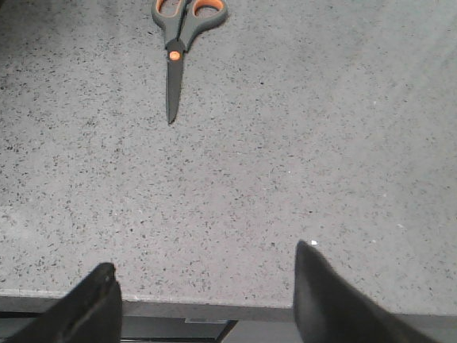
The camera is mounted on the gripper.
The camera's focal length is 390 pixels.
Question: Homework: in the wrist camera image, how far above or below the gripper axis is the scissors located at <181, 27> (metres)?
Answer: up 0.077

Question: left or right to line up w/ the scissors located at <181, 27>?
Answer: left

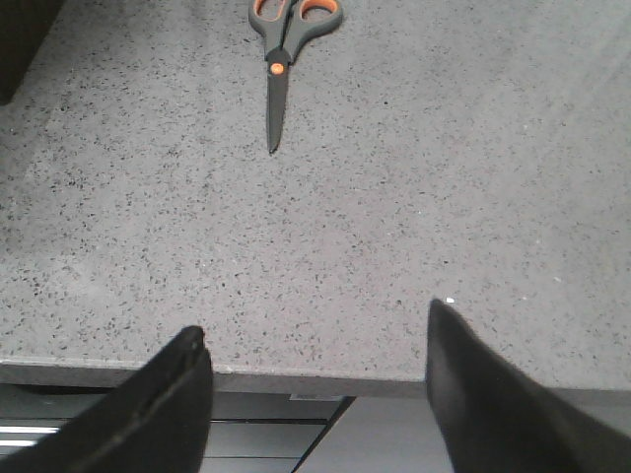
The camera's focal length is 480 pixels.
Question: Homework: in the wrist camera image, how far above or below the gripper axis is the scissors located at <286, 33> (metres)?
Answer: up 0.077

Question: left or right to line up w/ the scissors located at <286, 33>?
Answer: left

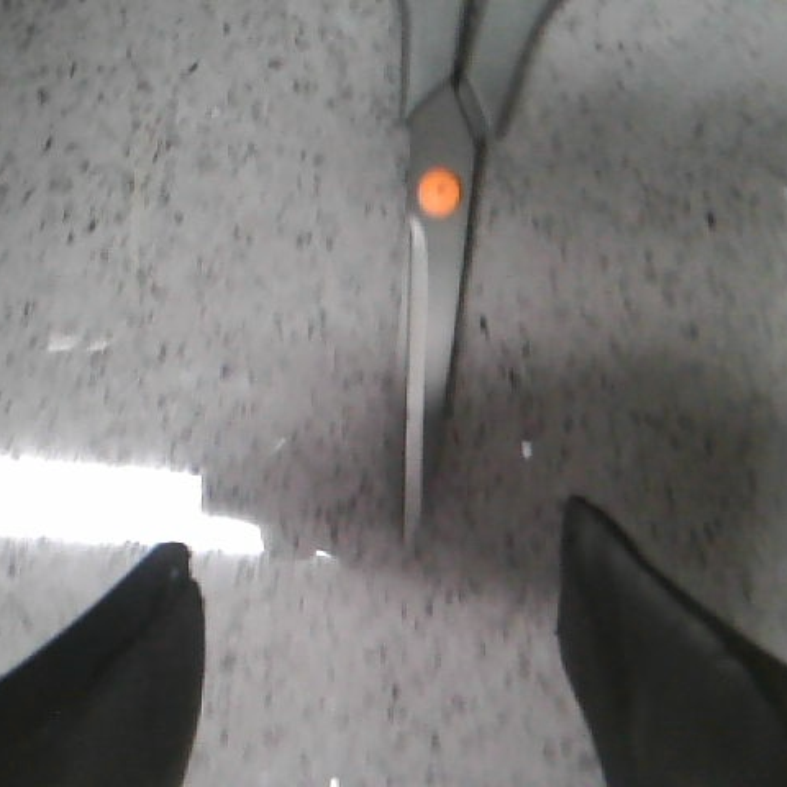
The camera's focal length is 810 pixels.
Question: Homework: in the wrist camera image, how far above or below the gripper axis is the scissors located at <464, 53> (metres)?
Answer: up 0.075

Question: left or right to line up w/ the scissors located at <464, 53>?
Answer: right

